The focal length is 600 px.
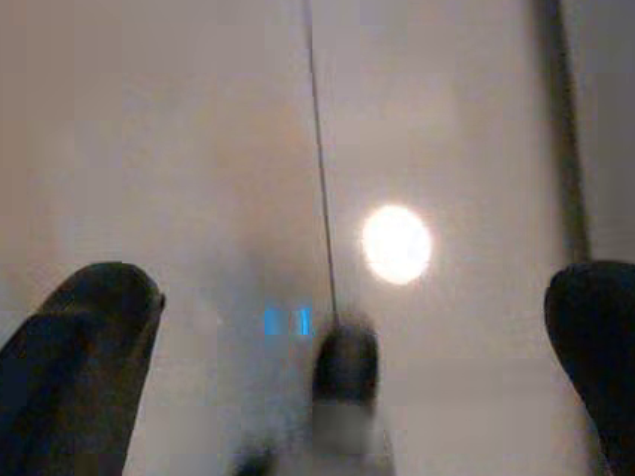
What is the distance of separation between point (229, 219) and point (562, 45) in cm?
39.3

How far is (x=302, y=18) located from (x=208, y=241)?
0.862 feet

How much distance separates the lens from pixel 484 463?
615 mm

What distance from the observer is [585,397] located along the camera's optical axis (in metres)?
0.096

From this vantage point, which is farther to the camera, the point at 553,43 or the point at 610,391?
the point at 553,43

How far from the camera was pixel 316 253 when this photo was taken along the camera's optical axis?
64.2 cm

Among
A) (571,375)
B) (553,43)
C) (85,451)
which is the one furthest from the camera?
(553,43)

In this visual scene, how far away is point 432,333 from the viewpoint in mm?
628

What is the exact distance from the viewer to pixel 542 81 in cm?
62.9

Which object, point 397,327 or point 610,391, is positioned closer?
point 610,391

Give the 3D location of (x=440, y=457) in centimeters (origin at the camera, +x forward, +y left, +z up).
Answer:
(61.9, -12.6, -22.5)

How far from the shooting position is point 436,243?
0.633 m

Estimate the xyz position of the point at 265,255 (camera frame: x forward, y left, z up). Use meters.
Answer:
(0.647, 0.056, -0.018)

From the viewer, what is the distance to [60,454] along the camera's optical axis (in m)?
0.066

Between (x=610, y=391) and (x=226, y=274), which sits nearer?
(x=610, y=391)

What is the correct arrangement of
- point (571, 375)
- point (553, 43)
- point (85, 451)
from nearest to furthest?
point (85, 451)
point (571, 375)
point (553, 43)

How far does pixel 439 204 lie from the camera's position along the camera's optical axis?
2.083 feet

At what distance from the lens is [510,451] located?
0.614 metres

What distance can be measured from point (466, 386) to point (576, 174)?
0.808 ft

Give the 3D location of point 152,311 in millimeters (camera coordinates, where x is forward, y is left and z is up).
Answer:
(99, 27, -12)

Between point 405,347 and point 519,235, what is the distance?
166 mm
